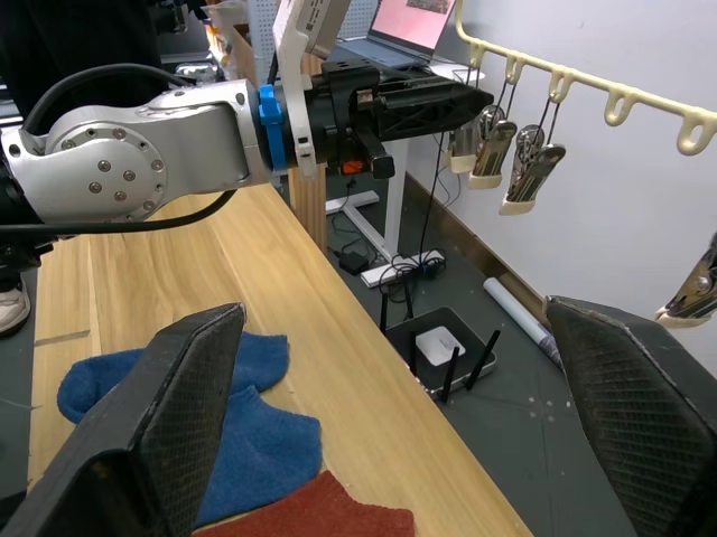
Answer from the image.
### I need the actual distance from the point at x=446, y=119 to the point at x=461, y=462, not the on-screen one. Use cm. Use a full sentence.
The segment joining the point at x=446, y=119 and the point at x=461, y=462 has a length of 24.5 cm.

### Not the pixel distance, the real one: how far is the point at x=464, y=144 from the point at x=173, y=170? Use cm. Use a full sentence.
From the point at x=464, y=144 to the point at x=173, y=170 it is 18.5 cm.

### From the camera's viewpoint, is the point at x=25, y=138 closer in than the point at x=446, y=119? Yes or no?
yes

